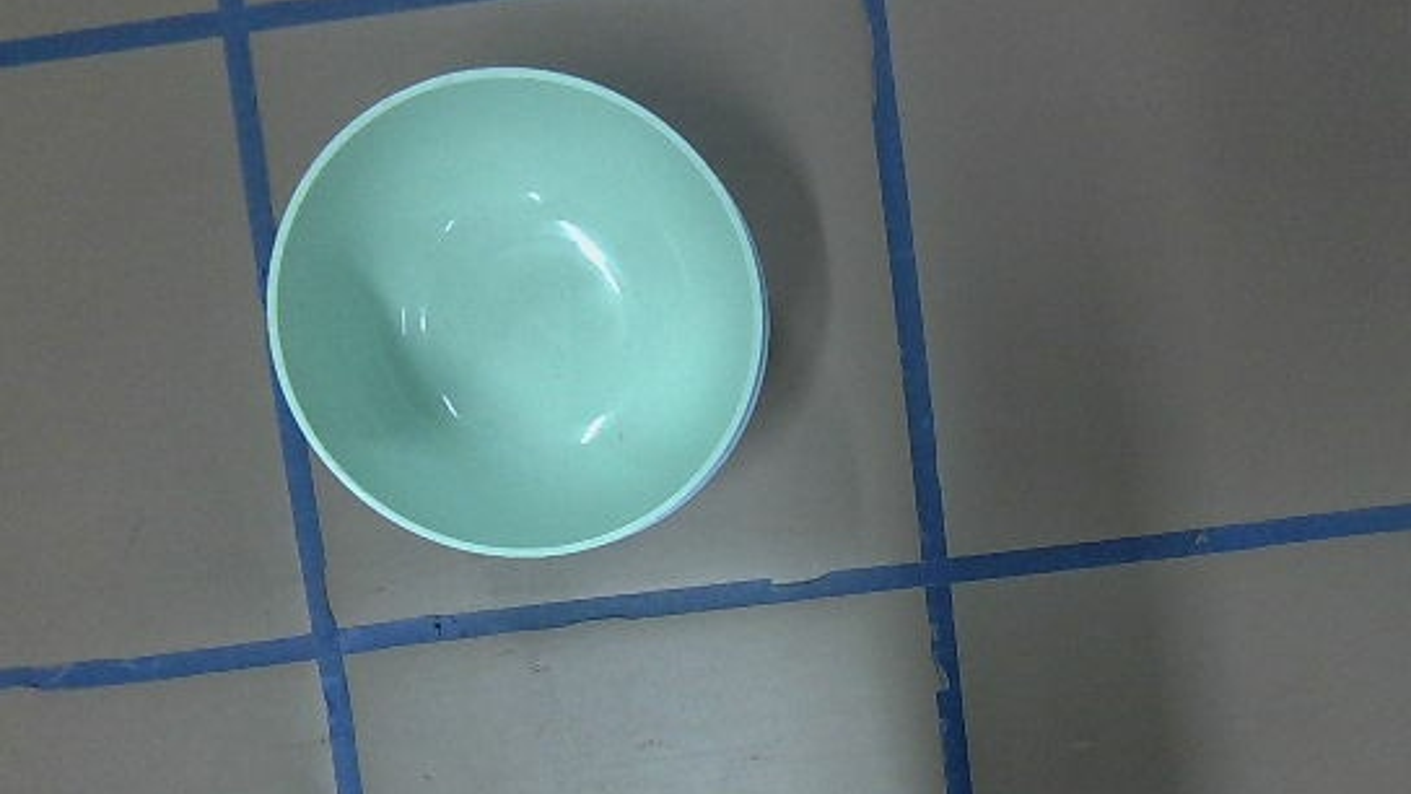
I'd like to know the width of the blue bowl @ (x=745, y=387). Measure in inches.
roughly 6.1 inches
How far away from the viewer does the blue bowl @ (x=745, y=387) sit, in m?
The camera is 0.387 meters from the blue bowl @ (x=745, y=387).
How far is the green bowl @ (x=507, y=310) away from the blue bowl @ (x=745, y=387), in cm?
~11.5 centimeters
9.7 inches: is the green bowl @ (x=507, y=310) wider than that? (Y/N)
N
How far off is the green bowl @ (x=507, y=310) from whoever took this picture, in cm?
44.5 centimeters.
